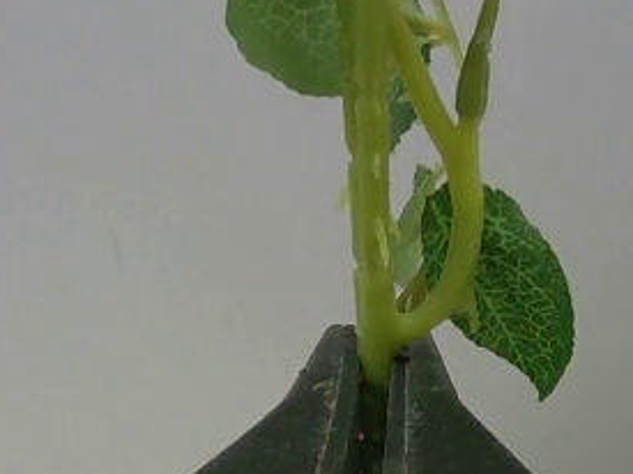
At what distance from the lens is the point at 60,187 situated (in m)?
0.470

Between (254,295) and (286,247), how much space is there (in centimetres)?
3.5

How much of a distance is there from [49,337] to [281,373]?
0.129 metres

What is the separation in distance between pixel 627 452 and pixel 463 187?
0.496 metres

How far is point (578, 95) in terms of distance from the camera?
1.470 ft

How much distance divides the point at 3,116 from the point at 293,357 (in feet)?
0.658

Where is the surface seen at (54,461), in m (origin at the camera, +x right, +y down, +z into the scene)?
(-0.154, 0.133, 0.556)

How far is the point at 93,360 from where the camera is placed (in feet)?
1.711

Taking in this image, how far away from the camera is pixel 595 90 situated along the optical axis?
44.7cm

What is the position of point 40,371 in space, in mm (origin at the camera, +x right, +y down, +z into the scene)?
(-153, 75, 525)

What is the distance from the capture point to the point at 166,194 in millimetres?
472

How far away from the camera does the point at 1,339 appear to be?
20.22 inches

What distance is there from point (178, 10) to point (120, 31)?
29 mm

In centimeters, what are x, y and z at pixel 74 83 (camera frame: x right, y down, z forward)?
(-11.4, -7.3, 44.3)

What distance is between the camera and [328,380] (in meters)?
0.117

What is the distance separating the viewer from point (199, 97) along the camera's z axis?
447mm

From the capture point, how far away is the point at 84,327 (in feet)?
1.676

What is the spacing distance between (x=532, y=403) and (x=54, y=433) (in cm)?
28.5
